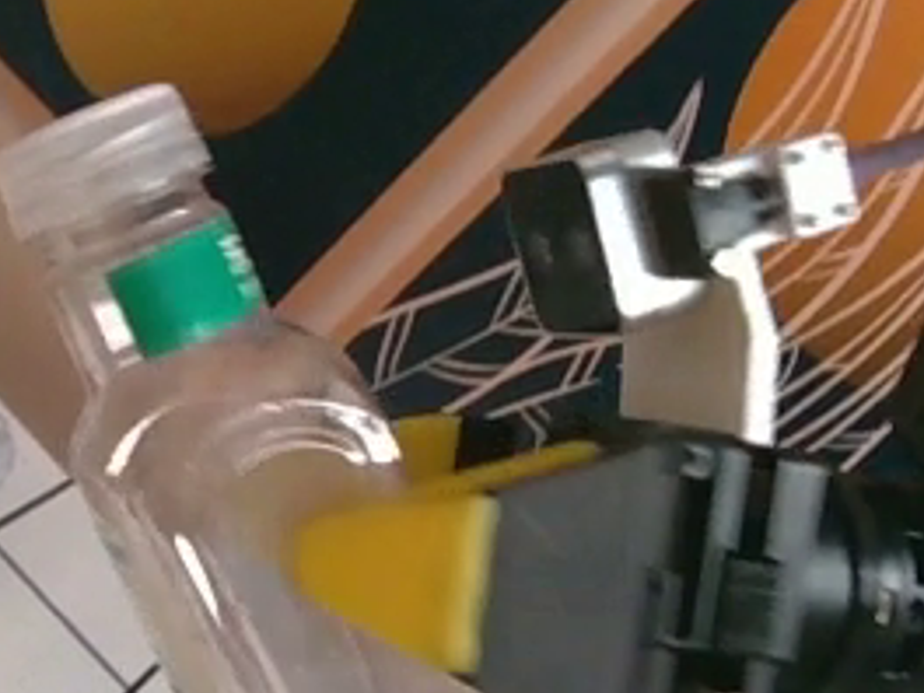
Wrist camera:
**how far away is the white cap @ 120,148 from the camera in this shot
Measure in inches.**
10

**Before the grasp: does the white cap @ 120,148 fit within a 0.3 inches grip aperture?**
no

